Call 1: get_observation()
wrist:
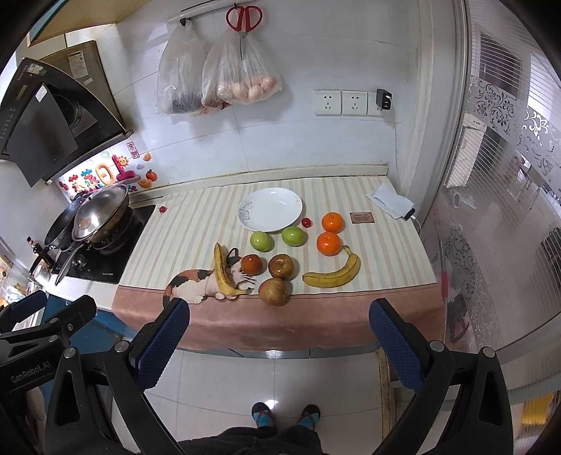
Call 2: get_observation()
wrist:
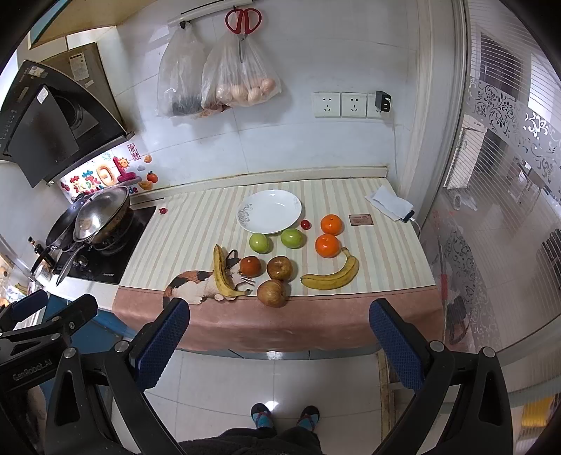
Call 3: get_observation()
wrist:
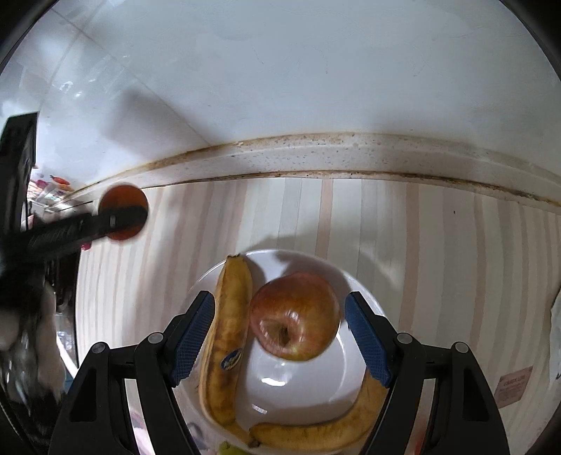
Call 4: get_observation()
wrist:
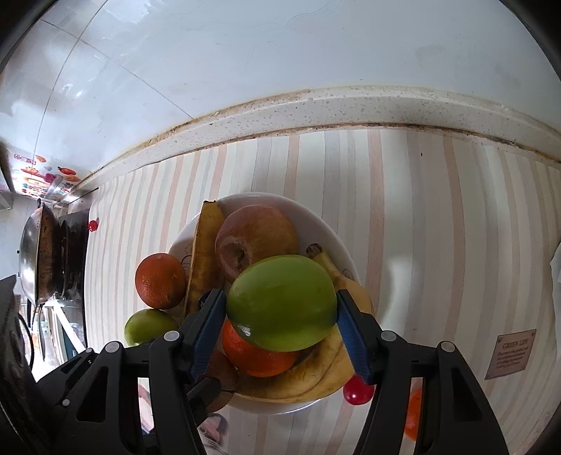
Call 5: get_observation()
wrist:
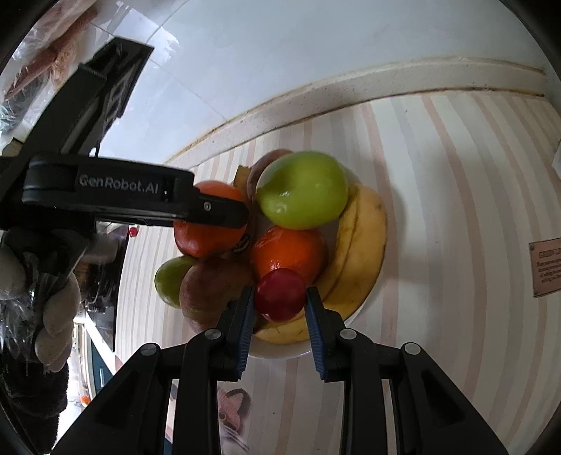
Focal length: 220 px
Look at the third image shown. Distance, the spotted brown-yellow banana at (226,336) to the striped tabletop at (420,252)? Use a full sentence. The estimated distance from the striped tabletop at (420,252) to the spotted brown-yellow banana at (226,336) is 18.4 centimetres.
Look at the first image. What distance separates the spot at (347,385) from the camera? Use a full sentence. The range from the camera to the spot at (347,385) is 96.3 centimetres.
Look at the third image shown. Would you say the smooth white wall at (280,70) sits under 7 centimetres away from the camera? No.
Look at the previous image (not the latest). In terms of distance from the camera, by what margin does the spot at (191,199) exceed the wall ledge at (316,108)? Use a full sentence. The spot at (191,199) is more remote from the camera than the wall ledge at (316,108) by 8.1 centimetres.
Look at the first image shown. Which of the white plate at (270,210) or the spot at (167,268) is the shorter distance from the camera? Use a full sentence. Of the spot at (167,268) and the white plate at (270,210), the one nearer the lens is the spot at (167,268).
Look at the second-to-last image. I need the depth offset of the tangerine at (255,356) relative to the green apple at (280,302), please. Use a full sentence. Along the viewing axis, the tangerine at (255,356) lies beyond the green apple at (280,302) by 3.9 centimetres.
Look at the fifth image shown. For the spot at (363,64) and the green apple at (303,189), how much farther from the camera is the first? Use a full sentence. Depth-wise, the spot at (363,64) exceeds the green apple at (303,189) by 5.9 centimetres.
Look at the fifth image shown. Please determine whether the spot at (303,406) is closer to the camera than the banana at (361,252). No.
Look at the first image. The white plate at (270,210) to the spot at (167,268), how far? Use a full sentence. A string stretched from the white plate at (270,210) to the spot at (167,268) would measure 39.0 centimetres.
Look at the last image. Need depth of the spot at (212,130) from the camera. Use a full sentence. The depth of the spot at (212,130) is 32.6 centimetres.
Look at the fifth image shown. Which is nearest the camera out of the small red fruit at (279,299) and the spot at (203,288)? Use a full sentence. Looking at the small red fruit at (279,299) and the spot at (203,288), the camera sits closer to the small red fruit at (279,299).
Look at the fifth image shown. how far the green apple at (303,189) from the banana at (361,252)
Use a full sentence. From the green apple at (303,189) to the banana at (361,252) it is 5.3 centimetres.
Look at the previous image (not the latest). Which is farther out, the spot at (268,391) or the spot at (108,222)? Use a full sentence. As for the spot at (268,391) and the spot at (108,222), the farther away is the spot at (108,222).
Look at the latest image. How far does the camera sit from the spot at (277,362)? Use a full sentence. The range from the camera to the spot at (277,362) is 19.3 centimetres.
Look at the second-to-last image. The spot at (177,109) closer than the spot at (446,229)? No.
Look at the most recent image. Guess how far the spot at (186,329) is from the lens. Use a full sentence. The distance from the camera to the spot at (186,329) is 27.8 centimetres.
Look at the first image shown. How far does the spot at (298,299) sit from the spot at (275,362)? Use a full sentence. The vector from the spot at (275,362) to the spot at (298,299) has a length of 82.5 centimetres.
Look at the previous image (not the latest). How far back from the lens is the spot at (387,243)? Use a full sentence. Looking through the camera, the spot at (387,243) is about 17.0 centimetres away.
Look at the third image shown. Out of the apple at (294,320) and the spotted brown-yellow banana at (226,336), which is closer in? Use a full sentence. Of the apple at (294,320) and the spotted brown-yellow banana at (226,336), nearest the camera position is the apple.
